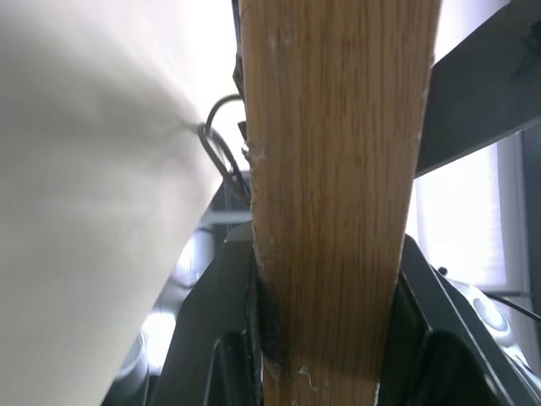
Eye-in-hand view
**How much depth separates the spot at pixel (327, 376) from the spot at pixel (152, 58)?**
~0.133 metres.

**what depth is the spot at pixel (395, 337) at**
~0.063 metres.

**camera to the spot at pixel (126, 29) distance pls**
~0.177 metres.

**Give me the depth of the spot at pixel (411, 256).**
~0.069 metres.

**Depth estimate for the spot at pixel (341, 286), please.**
~0.062 metres.

